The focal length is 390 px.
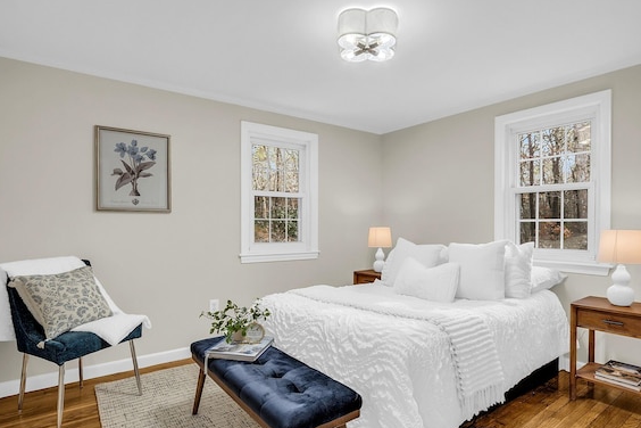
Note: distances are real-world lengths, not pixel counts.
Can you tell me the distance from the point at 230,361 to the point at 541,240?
2966mm

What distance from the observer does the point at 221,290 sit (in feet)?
12.3

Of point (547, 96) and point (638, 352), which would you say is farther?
point (547, 96)

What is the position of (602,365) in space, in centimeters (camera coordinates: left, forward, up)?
(-209, 281, -112)

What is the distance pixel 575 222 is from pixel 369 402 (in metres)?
2.61

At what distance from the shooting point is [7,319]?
251 centimetres

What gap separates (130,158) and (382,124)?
9.25 feet

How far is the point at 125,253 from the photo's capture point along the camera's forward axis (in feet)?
10.8

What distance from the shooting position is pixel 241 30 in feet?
8.28

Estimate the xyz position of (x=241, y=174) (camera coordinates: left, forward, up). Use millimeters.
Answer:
(781, 3918, 387)

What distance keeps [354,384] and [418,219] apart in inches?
115

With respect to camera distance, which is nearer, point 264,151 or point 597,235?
point 597,235

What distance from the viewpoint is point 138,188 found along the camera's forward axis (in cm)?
335

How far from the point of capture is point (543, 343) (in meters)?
2.74

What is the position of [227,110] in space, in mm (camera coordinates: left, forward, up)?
(895, 3845, 996)

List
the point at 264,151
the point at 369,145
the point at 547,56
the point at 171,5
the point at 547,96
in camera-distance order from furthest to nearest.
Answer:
the point at 369,145, the point at 264,151, the point at 547,96, the point at 547,56, the point at 171,5

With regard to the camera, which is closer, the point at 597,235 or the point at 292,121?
the point at 597,235

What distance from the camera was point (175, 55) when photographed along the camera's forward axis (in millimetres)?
2905

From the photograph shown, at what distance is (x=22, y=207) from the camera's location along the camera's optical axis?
288 centimetres

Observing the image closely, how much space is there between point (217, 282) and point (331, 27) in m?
2.45

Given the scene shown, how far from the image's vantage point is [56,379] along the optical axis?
298 centimetres

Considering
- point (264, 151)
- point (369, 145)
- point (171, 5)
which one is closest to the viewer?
point (171, 5)

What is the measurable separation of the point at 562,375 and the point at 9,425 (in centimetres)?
393
